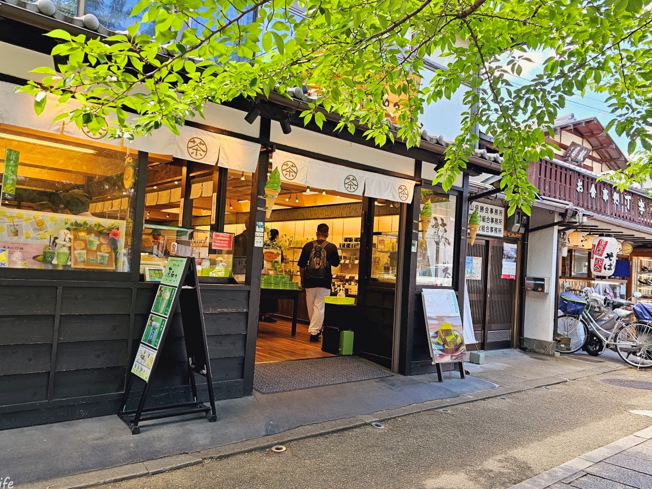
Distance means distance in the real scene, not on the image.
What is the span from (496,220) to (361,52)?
766 cm

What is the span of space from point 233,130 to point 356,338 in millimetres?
4501

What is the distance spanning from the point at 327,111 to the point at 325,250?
4375 mm

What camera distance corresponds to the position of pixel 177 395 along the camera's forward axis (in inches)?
216

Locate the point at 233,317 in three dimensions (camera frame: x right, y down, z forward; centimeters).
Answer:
(-112, 87, 595)

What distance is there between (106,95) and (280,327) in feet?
28.4

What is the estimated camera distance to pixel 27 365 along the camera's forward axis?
4.55m

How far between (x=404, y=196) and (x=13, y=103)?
5377 millimetres

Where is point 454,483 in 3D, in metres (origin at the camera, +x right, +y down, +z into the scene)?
(1.11, 2.06, 4.33)

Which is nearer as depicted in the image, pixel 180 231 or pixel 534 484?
pixel 534 484

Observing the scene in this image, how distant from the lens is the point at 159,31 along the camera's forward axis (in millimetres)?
3566

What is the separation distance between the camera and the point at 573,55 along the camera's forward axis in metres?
4.65

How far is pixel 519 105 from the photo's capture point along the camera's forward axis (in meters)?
5.05

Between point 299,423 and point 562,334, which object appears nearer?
point 299,423

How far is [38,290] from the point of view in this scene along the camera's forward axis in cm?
462

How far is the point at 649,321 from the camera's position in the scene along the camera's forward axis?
1100 cm

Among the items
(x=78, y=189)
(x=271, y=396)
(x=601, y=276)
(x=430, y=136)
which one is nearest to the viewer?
(x=78, y=189)

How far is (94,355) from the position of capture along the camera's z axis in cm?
495

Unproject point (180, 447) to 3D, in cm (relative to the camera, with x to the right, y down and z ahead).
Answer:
(-134, 187, 458)

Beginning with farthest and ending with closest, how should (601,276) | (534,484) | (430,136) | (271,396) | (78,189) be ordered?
1. (601,276)
2. (430,136)
3. (271,396)
4. (78,189)
5. (534,484)

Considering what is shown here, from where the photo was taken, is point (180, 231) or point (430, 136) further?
point (430, 136)

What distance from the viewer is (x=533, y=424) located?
6.21 metres

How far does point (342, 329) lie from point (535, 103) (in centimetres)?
528
